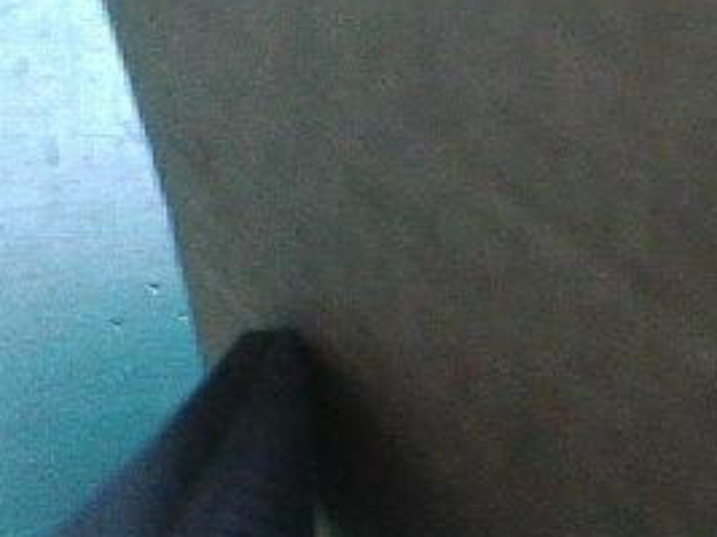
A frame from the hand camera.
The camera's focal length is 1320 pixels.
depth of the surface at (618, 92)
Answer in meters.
0.065 m
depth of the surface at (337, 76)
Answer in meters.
0.092 m
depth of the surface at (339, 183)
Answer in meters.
0.099 m
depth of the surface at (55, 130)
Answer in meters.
0.364 m
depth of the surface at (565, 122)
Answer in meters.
0.070 m
